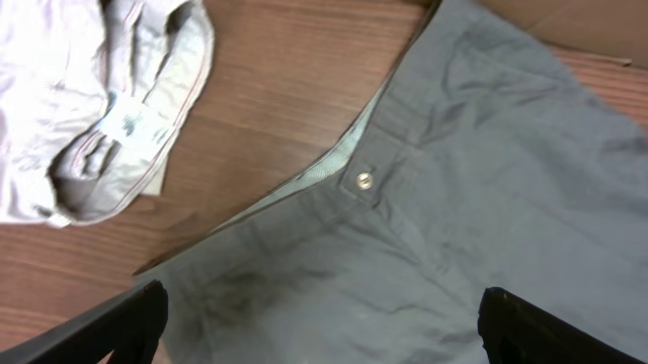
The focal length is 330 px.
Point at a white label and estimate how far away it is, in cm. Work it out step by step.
Position in the image: (132, 122)
Opposite edges: (121, 144), (146, 106)
Size in the image = sqrt((146 - 121)**2 + (144 - 106)**2) = 45 px
Physical size ~ 3.9 cm
Distance = focal length * physical size / size in the image = 330 * 3.9 / 45 = 28.6 cm
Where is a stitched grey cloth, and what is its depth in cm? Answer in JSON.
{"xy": [340, 278], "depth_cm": 32.2}
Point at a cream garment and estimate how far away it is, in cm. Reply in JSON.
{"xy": [106, 65], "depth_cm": 26.8}
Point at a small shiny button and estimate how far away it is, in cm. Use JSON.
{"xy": [366, 178], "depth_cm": 32.6}
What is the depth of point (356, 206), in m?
0.324
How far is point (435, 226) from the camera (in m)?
0.331
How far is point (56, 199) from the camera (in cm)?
25.3
